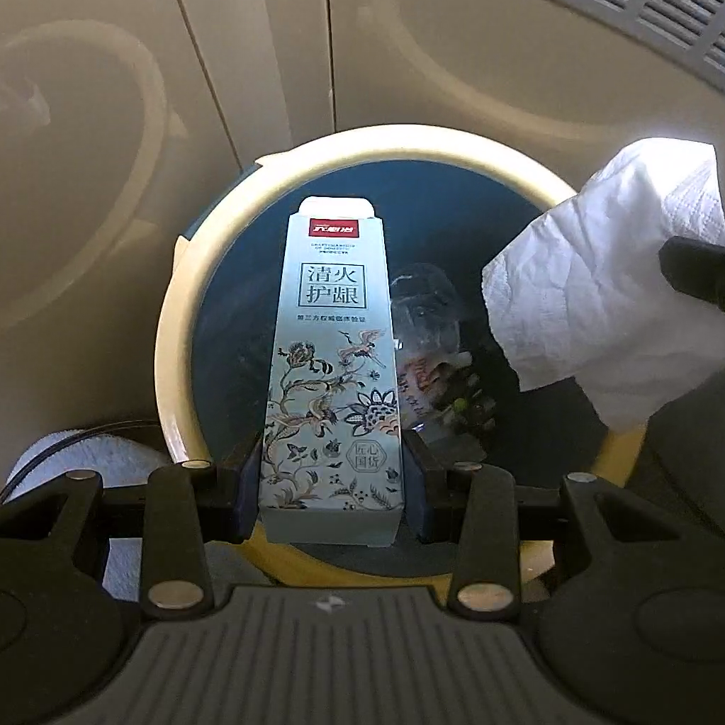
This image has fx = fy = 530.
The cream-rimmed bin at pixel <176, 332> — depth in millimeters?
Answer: The distance between the lens and the cream-rimmed bin at pixel <176, 332> is 290 millimetres.
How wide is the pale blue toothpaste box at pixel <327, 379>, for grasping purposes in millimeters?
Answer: To fit around the pale blue toothpaste box at pixel <327, 379>, the fingers should spread 37 millimetres.
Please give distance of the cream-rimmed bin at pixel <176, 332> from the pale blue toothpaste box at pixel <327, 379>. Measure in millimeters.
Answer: The distance from the cream-rimmed bin at pixel <176, 332> to the pale blue toothpaste box at pixel <327, 379> is 164 millimetres.
